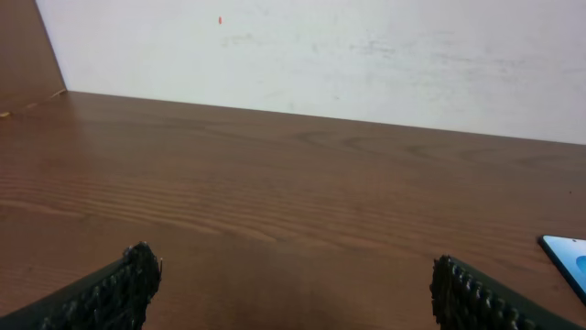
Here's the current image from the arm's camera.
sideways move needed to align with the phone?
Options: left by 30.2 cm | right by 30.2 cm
right by 30.2 cm
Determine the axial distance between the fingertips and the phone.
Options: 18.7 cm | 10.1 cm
18.7 cm
